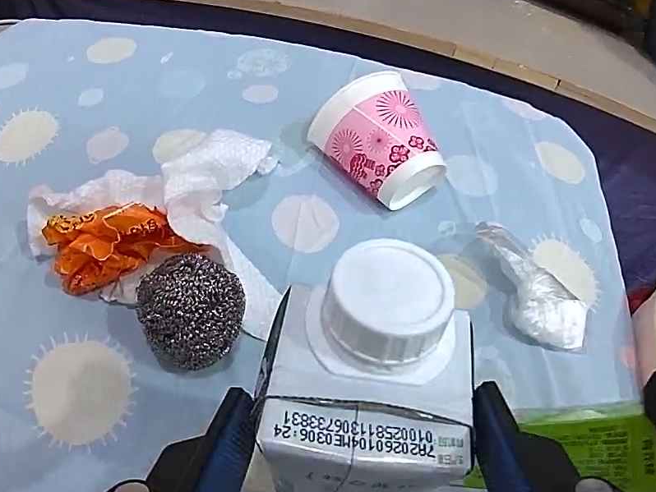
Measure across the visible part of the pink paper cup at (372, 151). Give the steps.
Real span ≈ 6.8 cm
Endpoints: (348, 176), (417, 107)
Span in pixels = √((417 - 348)² + (176 - 107)²) = 98 px
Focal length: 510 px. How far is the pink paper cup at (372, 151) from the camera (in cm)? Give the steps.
Depth = focal length × real span / span in pixels = 510 × 6.8 / 98 = 35.4 cm
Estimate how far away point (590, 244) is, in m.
0.385
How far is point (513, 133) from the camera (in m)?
0.446
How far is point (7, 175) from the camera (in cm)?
31.6
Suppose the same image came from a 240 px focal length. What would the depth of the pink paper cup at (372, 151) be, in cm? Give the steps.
Depth = focal length × real span / span in pixels = 240 × 6.8 / 98 = 16.7 cm
